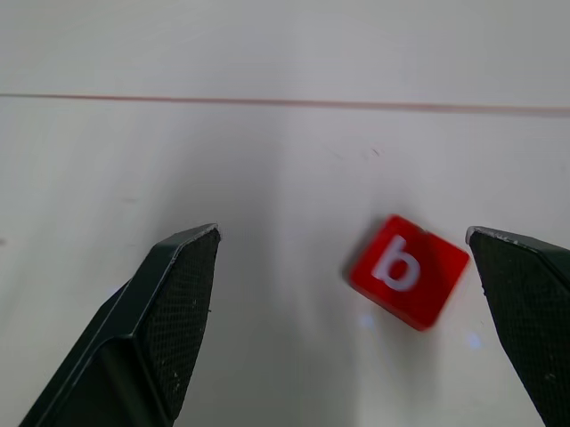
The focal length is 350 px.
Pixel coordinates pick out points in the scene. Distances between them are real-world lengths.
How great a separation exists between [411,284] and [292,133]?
0.093m

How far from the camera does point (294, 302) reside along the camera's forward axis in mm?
136

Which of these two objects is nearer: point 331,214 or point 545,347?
point 545,347

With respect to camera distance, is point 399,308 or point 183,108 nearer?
point 399,308

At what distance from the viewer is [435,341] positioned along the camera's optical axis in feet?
0.422

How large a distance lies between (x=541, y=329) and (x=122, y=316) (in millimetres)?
81

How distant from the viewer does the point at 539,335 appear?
7.0 cm

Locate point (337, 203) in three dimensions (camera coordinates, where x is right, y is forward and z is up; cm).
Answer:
(2.5, 15.7, 0.5)

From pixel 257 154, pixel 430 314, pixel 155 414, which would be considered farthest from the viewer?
pixel 257 154

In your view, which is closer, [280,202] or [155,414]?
[155,414]

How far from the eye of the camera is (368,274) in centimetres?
13.0

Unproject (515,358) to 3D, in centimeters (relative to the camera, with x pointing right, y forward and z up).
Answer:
(5.3, 7.8, -3.3)

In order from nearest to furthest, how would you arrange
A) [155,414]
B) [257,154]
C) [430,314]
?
1. [155,414]
2. [430,314]
3. [257,154]

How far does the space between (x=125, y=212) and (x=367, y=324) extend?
11.4 centimetres

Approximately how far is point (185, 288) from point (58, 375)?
2.8 cm

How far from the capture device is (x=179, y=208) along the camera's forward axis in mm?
157

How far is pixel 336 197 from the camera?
0.521 feet

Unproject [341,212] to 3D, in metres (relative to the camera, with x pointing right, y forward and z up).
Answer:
(0.027, 0.155, 0.001)

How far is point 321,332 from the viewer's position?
131mm

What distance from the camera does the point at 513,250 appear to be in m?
0.080

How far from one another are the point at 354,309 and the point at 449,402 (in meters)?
0.043

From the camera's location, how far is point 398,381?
12.3cm

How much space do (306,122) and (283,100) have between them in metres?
0.019
